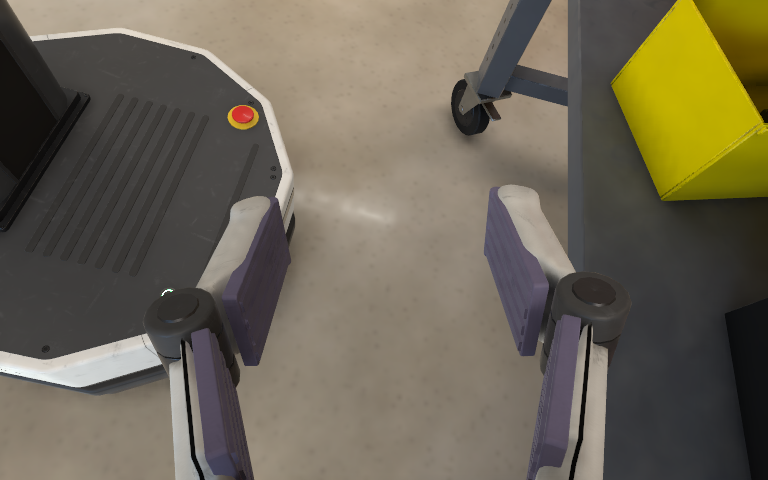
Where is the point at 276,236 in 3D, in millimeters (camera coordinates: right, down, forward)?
(-31, -1, 135)

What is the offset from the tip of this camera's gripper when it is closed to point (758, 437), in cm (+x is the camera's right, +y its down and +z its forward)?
(29.8, 15.6, 23.7)

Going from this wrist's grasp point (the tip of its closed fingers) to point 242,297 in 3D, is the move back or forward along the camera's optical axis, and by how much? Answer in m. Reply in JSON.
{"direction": "back", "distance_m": 0.030}

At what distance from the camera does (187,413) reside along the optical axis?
81 mm

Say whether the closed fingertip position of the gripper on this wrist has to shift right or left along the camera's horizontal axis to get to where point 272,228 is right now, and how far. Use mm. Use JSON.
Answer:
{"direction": "left", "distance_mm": 32}

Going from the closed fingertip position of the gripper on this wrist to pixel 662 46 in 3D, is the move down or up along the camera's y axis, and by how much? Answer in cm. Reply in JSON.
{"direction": "up", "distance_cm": 19.6}

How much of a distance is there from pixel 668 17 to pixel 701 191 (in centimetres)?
17.6

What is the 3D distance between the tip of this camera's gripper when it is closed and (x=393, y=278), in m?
0.808

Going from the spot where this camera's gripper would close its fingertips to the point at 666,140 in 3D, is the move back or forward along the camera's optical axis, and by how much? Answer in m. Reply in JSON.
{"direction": "forward", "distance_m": 0.335}

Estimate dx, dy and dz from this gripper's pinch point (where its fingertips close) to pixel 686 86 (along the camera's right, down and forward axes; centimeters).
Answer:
(28.7, -14.8, 30.9)

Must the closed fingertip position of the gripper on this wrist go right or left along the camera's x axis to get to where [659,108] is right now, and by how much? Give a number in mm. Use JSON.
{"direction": "right", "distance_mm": 281}

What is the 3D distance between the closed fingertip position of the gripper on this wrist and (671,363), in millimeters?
380

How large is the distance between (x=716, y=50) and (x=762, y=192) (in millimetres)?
180

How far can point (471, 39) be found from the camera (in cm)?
128.6

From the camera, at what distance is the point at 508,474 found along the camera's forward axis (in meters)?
0.815

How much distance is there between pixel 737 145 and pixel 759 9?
18.4 cm

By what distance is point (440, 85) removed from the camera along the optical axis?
3.911 ft

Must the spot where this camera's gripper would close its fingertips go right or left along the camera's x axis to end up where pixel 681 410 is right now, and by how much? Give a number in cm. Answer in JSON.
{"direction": "right", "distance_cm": 24.6}

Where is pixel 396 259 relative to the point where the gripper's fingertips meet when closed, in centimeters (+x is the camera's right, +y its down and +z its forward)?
(2.5, 3.8, 82.3)

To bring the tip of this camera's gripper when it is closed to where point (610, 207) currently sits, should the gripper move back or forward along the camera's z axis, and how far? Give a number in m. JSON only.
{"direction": "forward", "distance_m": 0.332}
